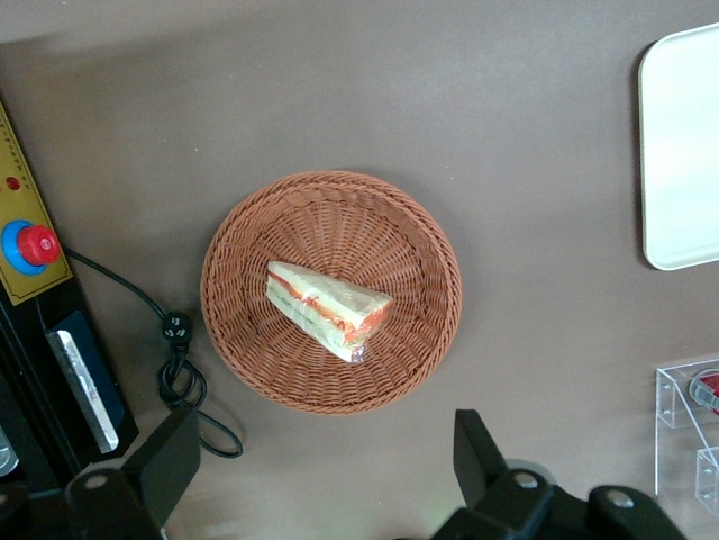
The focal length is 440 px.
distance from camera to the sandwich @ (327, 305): 446 mm
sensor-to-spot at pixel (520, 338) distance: 573 mm
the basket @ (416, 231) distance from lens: 484 mm
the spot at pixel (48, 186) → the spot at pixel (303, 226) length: 299 mm
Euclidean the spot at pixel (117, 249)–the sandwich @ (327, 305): 281 mm
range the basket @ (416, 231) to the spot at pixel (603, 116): 249 mm
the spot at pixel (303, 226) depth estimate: 508 mm
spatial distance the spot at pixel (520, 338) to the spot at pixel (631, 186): 226 mm
